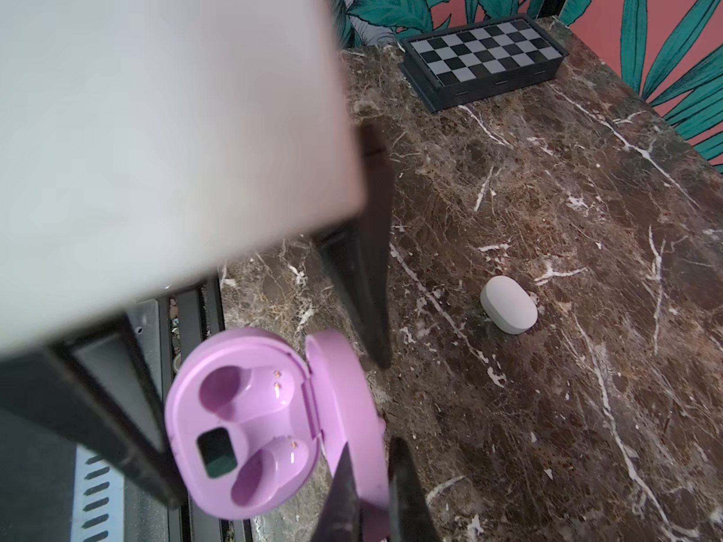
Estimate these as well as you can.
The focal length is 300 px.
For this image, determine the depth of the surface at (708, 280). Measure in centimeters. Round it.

It's roughly 35 cm from the lens.

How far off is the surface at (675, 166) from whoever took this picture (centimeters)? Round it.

44 cm.

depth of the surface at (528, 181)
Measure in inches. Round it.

Close to 16 in.

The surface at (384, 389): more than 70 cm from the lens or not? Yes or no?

no

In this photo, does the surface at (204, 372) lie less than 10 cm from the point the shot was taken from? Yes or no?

yes

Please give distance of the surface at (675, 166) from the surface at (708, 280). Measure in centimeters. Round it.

About 18 cm, straight-line.

